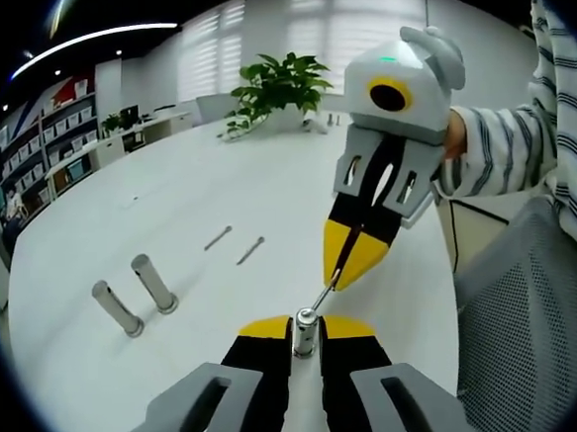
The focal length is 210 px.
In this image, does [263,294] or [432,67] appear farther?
[263,294]

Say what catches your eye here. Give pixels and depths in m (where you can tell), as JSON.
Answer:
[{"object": "upright metal pin", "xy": [307, 327], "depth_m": 0.114}, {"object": "cotter pin", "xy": [323, 295]}]

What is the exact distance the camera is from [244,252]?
0.818 ft

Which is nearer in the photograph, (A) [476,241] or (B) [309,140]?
(B) [309,140]

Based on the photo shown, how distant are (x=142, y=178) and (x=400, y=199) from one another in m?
0.599

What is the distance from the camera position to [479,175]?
5.47 inches

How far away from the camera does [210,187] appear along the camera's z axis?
40.0cm

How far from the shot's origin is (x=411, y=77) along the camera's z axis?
0.270 feet

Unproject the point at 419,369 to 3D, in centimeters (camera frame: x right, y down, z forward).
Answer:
(11.2, 13.4, 11.9)

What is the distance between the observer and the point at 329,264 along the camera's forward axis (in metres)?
0.144

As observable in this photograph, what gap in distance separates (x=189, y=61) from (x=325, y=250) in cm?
411.4

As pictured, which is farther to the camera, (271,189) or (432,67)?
(271,189)

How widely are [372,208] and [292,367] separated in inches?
5.49

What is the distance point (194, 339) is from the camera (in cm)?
15.2

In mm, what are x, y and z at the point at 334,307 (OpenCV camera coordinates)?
(43, 89, 185)

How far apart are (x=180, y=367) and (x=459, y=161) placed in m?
0.325

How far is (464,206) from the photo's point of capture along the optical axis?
191.6 centimetres

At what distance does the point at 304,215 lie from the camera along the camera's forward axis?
31.7 centimetres
